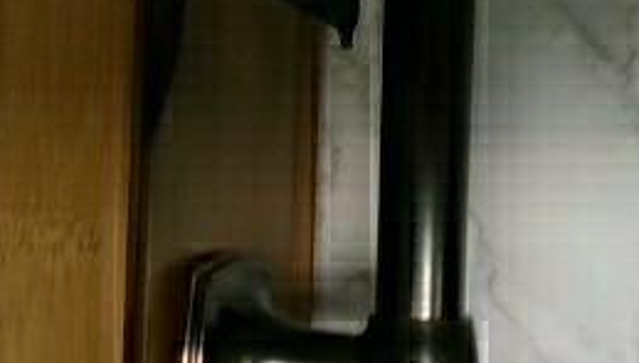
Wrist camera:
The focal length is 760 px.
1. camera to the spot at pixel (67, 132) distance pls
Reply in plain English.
Along the camera's viewing axis, the spot at pixel (67, 132) is 5.7 inches out.
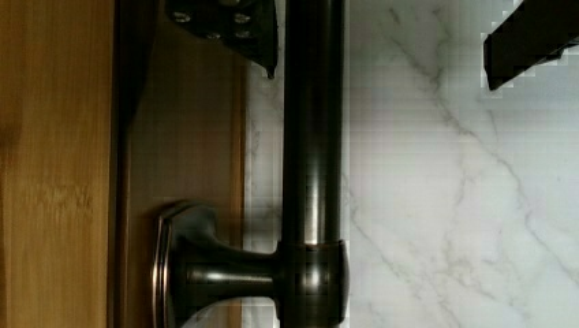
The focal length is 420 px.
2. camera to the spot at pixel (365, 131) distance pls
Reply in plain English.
Along the camera's viewing axis, the spot at pixel (365, 131) is 8.8 inches out.
